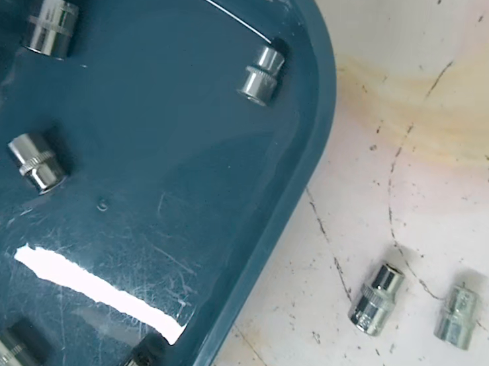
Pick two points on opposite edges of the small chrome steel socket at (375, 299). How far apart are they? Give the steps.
True size ≈ 3.0 cm
Endpoints: (360, 329), (393, 267)
Apparent size = √((393 - 360)² + (329 - 267)²) = 70 px
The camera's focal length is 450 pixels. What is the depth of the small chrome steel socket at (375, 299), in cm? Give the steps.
Distance from the camera = focal length × true size / apparent size = 450 × 3.0 / 70 = 19.3 cm
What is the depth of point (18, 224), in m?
0.225
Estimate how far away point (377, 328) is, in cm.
19.9
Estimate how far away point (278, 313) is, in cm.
21.8
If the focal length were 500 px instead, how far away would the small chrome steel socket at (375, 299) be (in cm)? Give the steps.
Distance from the camera = focal length × true size / apparent size = 500 × 3.0 / 70 = 21.4 cm
